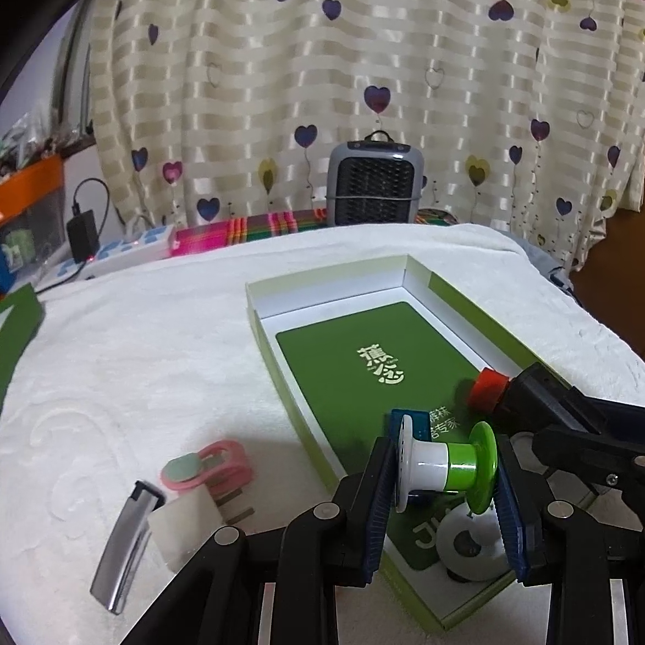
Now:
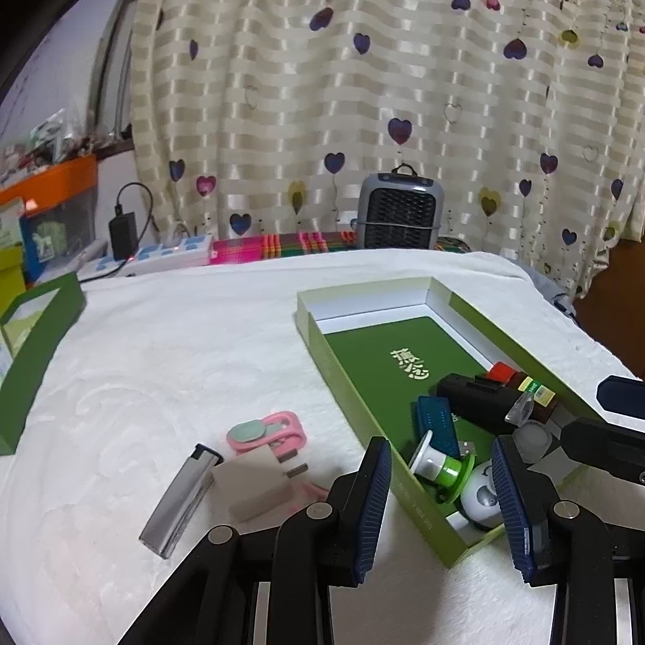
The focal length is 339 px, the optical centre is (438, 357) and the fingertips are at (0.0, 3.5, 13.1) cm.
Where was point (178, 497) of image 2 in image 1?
[122, 544]
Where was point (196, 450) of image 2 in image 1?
[135, 488]
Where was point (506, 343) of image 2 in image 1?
[496, 332]
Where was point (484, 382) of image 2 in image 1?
[469, 386]
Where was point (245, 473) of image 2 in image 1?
[184, 519]
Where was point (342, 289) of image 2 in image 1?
[308, 275]
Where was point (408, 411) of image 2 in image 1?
[380, 426]
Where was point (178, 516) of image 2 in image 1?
[123, 567]
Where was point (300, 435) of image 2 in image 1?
[244, 469]
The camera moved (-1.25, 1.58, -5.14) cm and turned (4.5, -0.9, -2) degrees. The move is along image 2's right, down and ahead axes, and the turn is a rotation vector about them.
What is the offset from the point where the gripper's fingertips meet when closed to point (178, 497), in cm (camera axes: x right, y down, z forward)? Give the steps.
Same point in image 1: (122, 544)
Lens distortion: too large to triangulate
Depth by eye ≈ 13.8 cm
Right of the camera ≈ -14.8 cm
Down from the camera ≈ 7.9 cm
Offset = (right, down, depth) - fingertips = (-14.8, 7.9, 13.8) - (0.0, 3.5, 13.1) = (-14.8, 4.4, 0.7) cm
Between the fingers? no
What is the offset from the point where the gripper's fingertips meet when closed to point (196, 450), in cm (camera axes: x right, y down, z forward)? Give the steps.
Same point in image 1: (135, 488)
Lens distortion: too large to triangulate
Depth by eye ≈ 16.5 cm
Right of the camera ≈ -15.0 cm
Down from the camera ≈ 5.7 cm
Offset = (right, down, depth) - fingertips = (-15.0, 5.7, 16.5) - (0.0, 3.5, 13.1) = (-15.0, 2.2, 3.4) cm
Between the fingers? no
